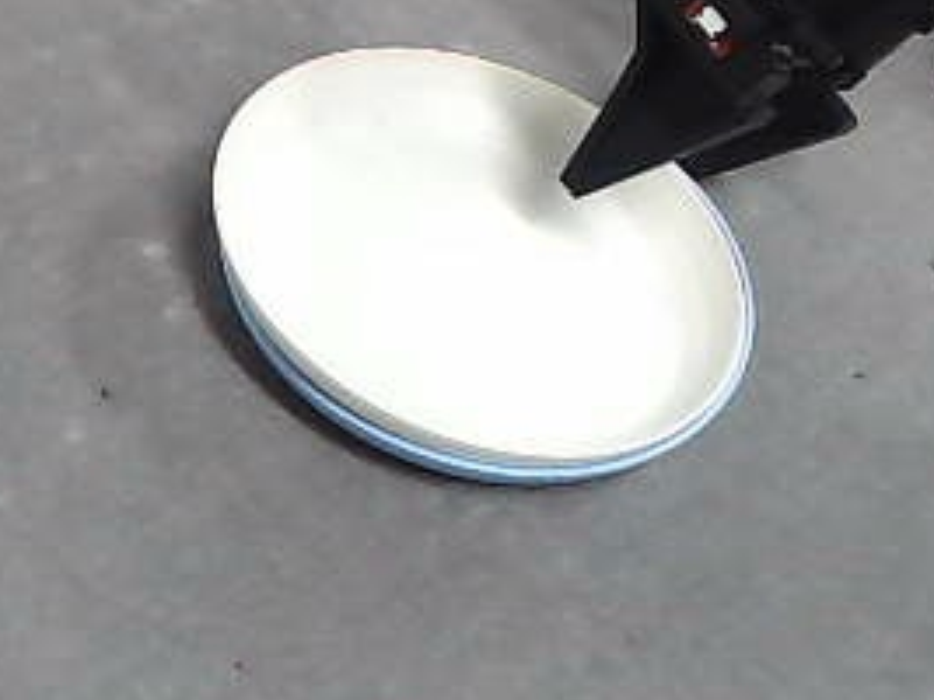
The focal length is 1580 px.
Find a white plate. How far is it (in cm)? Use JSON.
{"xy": [494, 316], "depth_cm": 57.7}
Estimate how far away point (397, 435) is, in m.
0.533
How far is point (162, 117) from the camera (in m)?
0.630
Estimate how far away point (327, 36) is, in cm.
68.2
